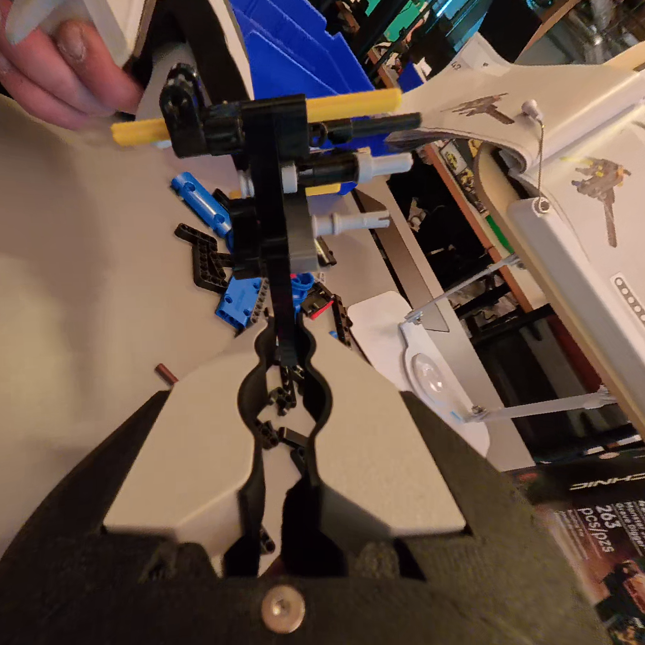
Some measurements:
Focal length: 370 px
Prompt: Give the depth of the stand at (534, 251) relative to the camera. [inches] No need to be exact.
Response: 12 inches

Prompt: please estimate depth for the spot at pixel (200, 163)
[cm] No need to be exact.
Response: 34 centimeters

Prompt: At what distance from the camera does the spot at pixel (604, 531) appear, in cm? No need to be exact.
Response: 23 centimeters

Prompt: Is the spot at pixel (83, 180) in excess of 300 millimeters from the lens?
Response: No

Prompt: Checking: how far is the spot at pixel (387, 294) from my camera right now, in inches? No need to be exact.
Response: 19 inches

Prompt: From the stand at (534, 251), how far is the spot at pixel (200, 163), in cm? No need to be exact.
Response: 29 centimeters

